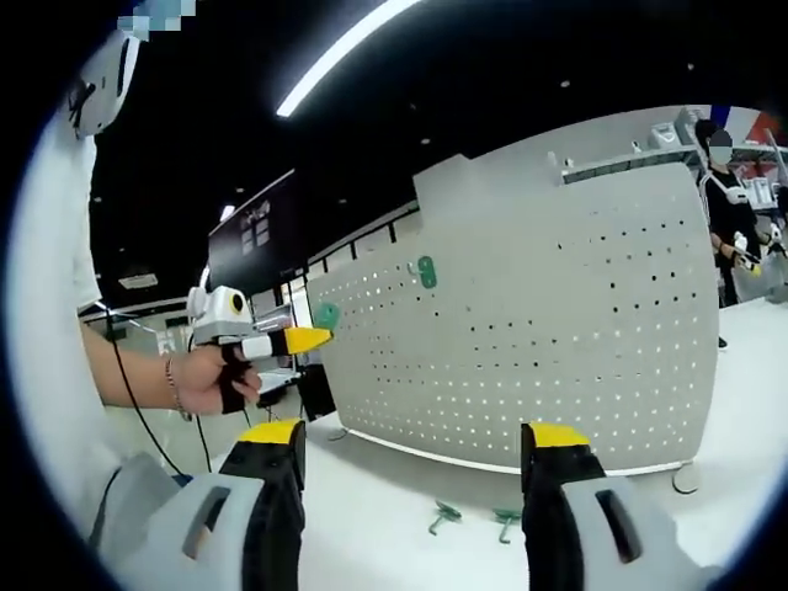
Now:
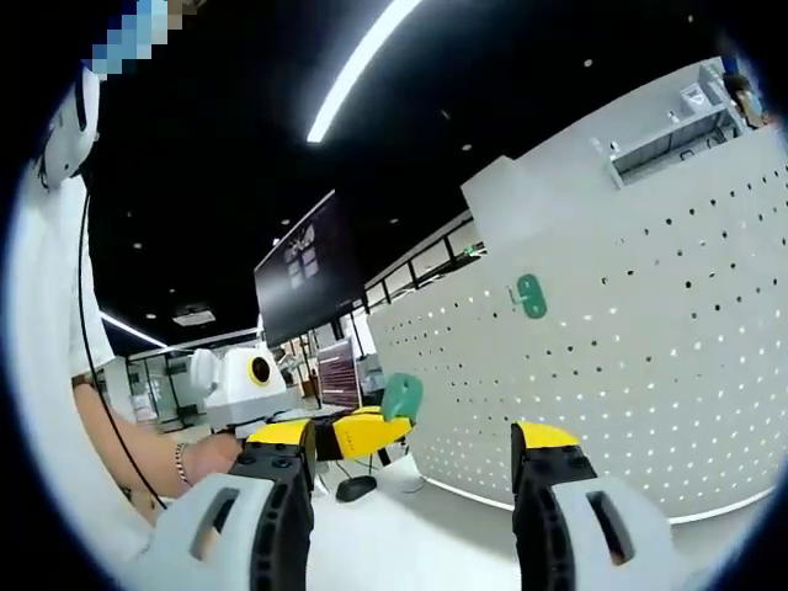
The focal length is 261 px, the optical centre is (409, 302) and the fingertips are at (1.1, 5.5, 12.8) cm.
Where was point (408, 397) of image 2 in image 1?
[330, 317]
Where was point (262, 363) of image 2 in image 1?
[239, 299]
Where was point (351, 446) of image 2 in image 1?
[293, 343]
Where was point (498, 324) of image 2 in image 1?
[403, 291]
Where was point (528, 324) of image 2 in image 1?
[425, 293]
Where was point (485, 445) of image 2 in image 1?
[401, 403]
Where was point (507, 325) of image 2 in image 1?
[410, 293]
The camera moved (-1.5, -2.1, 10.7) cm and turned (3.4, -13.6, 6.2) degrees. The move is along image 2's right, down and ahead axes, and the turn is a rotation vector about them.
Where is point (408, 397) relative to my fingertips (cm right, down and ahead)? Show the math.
Match in image 1: (330, 317)
Lens distortion: small
With the camera's turn undone = (330, 317) rotated by (-3.4, 13.6, -6.2) degrees = (397, 337)
Parallax in y = 337 - 397 = -60 px
Pixels from centre = 337 - 302 = 35 px
Depth = (focal length * move down - pixels from centre * move ahead) / parallax = (261 * (-2.1) - 35 * 10.7) / (-60) = (-548.1 - 374.5) / (-60) = -922.6 / (-60) = 15.4 cm
Right of the camera ~ 0.0 cm
Down from the camera ~ 5.8 cm
From the fingertips = (right, down, depth) - fingertips = (0.0, 5.8, 15.4) - (1.1, 5.5, 12.8) = (-1.1, 0.3, 2.6) cm
Is that point where the fingertips would close? no
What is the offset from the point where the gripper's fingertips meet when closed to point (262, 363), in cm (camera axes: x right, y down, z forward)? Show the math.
Match in image 1: (239, 299)
Lens distortion: too large to triangulate
Estimated depth ~ 19.8 cm
Right of the camera ~ -12.8 cm
Down from the camera ~ 5.3 cm
From the fingertips = (right, down, depth) - fingertips = (-12.8, 5.3, 19.8) - (1.1, 5.5, 12.8) = (-13.9, -0.2, 7.0) cm
Is that point where the fingertips would close? no
